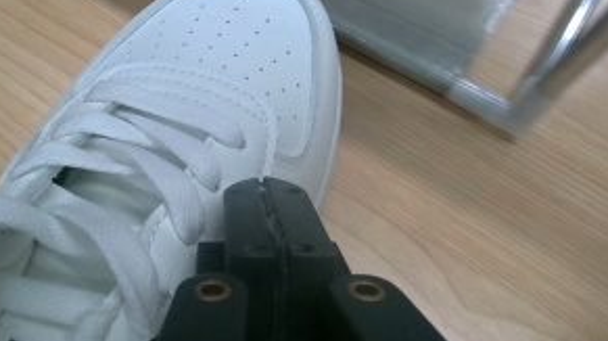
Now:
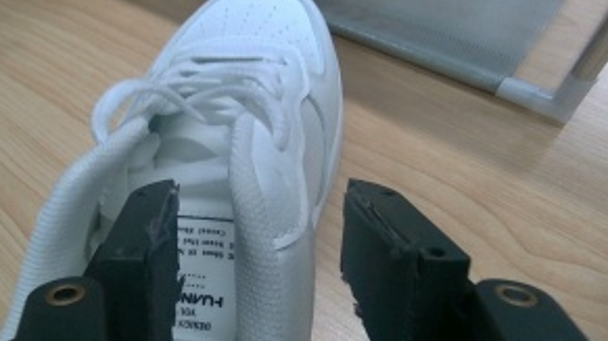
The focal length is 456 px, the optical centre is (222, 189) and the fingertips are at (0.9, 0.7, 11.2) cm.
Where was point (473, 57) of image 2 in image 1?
[423, 45]
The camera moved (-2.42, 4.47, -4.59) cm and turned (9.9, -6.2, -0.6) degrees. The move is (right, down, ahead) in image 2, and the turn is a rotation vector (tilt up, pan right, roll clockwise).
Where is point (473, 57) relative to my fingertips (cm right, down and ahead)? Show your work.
Match in image 1: (423, 45)
Lens distortion: small
Corrected for the turn = (423, 45) rotated by (-9.9, 6.2, 0.6) degrees = (477, 125)
Shift in y = 125 - 57 = 68 px
Pixels from centre = 125 - 189 = -64 px
Depth = (focal length · move down - pixels from centre · move ahead) / shift = (456 · 4.47 - (-64) · (-4.59)) / 68 = (2038.32 - 293.76) / 68 = 1744.56 / 68 = 25.7 cm
Right of the camera ≈ 14.3 cm
Down from the camera ≈ -7.5 cm
Offset = (right, down, depth) - fingertips = (14.3, -7.5, 25.7) - (0.9, 0.7, 11.2) = (13.4, -8.2, 14.5) cm
Would closing now pinch that exact spot? no
